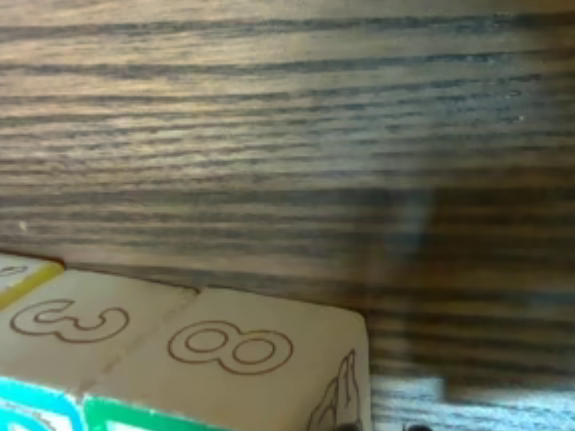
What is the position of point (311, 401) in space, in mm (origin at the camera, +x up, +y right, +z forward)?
(-25, 3, 86)

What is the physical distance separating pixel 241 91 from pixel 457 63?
3.2cm

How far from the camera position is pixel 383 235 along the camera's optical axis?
95mm

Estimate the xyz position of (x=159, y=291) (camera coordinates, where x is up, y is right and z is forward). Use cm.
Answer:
(-1.3, -2.1, 11.6)

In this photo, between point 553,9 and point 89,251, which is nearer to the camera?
point 553,9

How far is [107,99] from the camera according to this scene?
10.9 cm

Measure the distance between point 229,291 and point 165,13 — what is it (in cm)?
4.5

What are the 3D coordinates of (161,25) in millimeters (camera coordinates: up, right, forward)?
(28, -18, 98)

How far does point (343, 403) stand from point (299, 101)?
0.145 ft

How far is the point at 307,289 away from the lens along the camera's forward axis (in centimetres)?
10.6

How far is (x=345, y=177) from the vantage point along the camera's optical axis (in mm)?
95

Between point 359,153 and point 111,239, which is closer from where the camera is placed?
point 359,153

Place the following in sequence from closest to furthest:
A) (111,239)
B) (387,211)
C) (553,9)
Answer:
(553,9) → (387,211) → (111,239)

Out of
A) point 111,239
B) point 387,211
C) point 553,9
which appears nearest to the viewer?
point 553,9

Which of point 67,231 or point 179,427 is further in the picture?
point 67,231

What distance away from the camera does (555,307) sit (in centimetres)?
8.7

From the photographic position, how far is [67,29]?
10.6 centimetres

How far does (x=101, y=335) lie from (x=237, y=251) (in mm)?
24

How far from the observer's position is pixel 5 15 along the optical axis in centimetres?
11.1

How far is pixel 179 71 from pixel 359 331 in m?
0.048

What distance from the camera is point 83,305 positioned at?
114mm

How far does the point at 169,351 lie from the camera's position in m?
0.098
